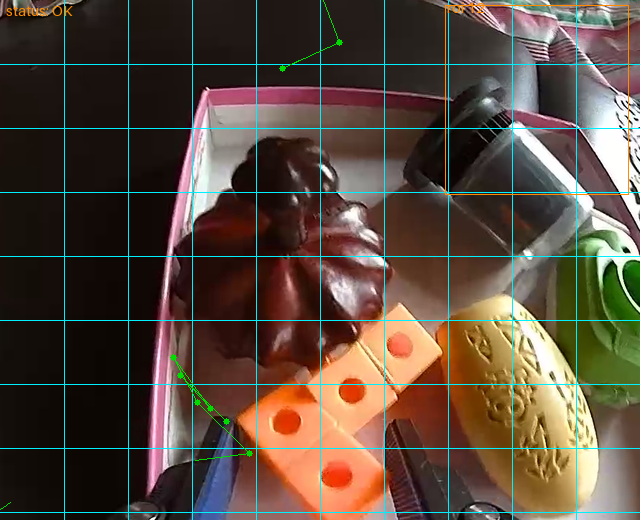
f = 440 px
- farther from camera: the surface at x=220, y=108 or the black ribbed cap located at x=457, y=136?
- It's the surface at x=220, y=108.
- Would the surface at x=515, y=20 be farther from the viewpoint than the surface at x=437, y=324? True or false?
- true
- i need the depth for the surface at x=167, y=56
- 10.1 inches from the camera.
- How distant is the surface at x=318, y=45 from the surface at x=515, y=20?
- Just about 12.4 inches.
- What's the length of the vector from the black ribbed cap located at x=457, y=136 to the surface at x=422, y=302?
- Around 2.5 inches, point to point.
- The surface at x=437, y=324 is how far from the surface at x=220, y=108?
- Best guess: 4.9 inches.
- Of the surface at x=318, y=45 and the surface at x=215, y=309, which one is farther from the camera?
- That's the surface at x=318, y=45.
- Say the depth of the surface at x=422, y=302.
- I'd say 6.3 inches.
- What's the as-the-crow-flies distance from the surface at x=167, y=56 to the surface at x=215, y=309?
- Close to 8.4 inches.
